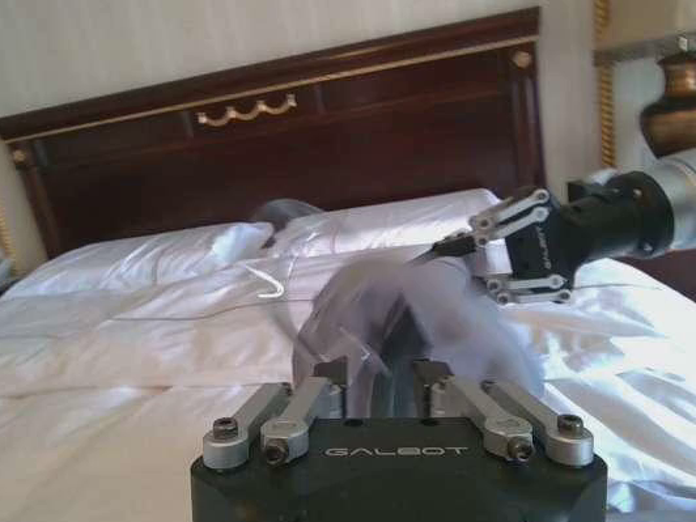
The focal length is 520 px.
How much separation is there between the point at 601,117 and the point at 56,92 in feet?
6.376

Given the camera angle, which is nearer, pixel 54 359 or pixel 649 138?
pixel 54 359

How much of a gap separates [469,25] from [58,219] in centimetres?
169.7

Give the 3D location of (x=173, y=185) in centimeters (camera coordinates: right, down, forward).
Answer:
(-65.0, -28.3, 192.0)

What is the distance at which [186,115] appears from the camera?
1.819 m

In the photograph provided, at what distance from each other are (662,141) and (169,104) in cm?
157.2

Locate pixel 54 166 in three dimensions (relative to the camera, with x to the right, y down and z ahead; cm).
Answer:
(-112.8, -36.2, 197.3)

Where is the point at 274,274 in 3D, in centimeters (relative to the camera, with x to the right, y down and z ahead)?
(-16.5, 2.9, 115.7)

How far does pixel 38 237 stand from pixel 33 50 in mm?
715

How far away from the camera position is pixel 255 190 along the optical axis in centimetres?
187.4

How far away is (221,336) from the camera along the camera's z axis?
0.915 meters

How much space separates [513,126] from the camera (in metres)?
1.651

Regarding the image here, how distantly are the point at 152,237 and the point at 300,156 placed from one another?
24.09 inches

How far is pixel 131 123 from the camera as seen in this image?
1863 millimetres

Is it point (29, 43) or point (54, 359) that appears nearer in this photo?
point (54, 359)

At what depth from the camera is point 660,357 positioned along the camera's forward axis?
0.661 m

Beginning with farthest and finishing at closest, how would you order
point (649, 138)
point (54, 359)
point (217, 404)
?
point (649, 138)
point (54, 359)
point (217, 404)

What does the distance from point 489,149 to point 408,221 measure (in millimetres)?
479

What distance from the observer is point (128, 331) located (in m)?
0.994

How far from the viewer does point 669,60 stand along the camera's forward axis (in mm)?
1362

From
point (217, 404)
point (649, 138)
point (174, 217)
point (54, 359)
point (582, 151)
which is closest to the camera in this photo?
point (217, 404)

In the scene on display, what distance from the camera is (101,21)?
182.4 cm

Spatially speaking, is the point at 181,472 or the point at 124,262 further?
the point at 124,262
